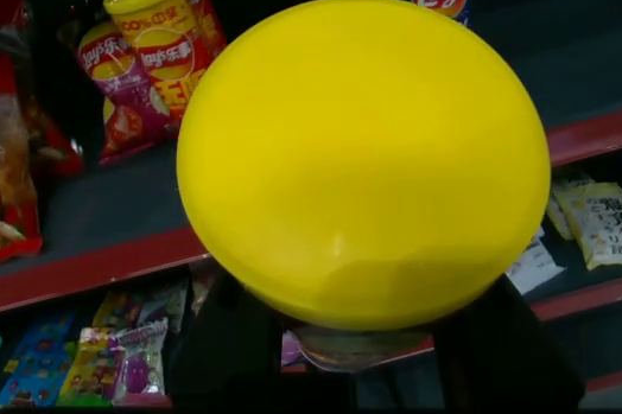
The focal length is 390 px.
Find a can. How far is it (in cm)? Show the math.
Position in the image: (148, 10)
Edges: (140, 59), (196, 25)
Apparent size = sqrt((196 - 140)^2 + (59 - 25)^2) = 66 px
Real size: about 5.9 cm
Depth = focal length * real size / apparent size = 390 * 5.9 / 66 = 34.9 cm
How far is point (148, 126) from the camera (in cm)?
51.7
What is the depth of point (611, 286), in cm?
72.6
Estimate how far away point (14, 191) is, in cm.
46.2
